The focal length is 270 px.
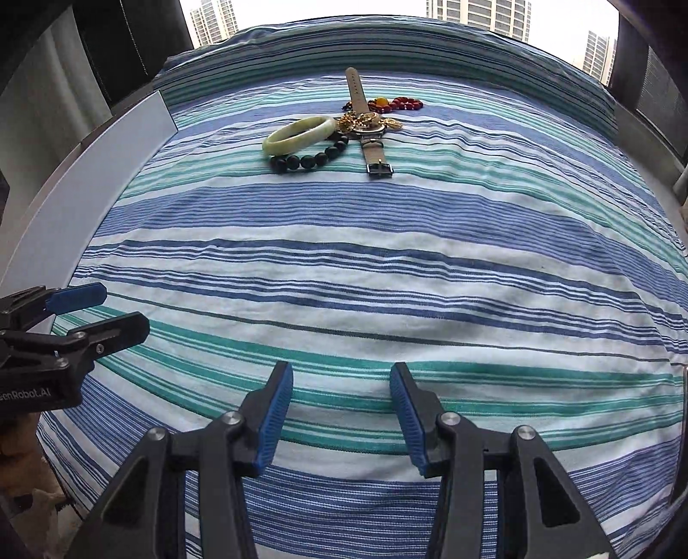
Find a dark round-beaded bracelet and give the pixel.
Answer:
(310, 160)

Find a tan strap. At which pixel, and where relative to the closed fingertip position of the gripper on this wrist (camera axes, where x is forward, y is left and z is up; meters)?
[358, 97], offset (0.116, -0.020, 0.271)

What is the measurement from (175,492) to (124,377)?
0.141 metres

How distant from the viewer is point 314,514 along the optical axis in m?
0.094

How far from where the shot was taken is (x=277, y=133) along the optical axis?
0.783ft

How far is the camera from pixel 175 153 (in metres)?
0.282

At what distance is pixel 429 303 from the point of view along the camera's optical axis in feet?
0.460

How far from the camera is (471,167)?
198 millimetres

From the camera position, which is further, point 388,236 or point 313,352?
point 388,236

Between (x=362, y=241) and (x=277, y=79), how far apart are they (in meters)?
0.495

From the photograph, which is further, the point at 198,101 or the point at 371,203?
the point at 198,101

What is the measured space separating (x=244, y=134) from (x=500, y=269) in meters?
0.312

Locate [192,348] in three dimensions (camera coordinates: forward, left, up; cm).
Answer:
(14.2, 9.1, -3.2)

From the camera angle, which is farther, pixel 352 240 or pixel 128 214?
pixel 128 214

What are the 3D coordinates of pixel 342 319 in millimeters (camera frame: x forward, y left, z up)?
(142, -1, -12)

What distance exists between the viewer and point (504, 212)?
6.72 inches

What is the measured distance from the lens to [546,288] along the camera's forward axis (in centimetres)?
13.7

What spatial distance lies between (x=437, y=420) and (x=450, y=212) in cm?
15.1

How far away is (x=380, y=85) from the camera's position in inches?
12.63

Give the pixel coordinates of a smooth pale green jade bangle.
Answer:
[300,135]
